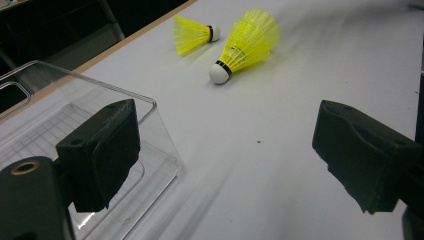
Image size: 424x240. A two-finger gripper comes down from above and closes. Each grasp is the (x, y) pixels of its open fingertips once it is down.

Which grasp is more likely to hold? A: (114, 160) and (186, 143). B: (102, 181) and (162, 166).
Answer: A

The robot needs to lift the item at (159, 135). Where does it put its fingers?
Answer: [[117, 167], [175, 108]]

